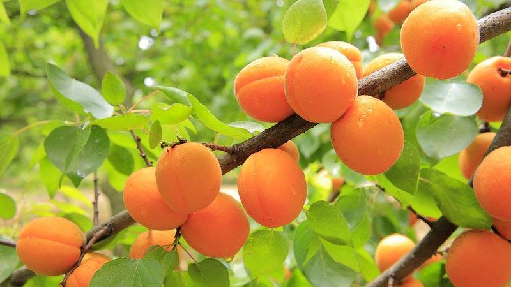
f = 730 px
(1) How wide should I open the fingers to get around the apricot near (272,187)? Measure in m.
Solution: 0.046 metres
(2) From where the camera stands, is the green leaf near (77,94) or the apricot near (272,187) closer?
Solution: The apricot
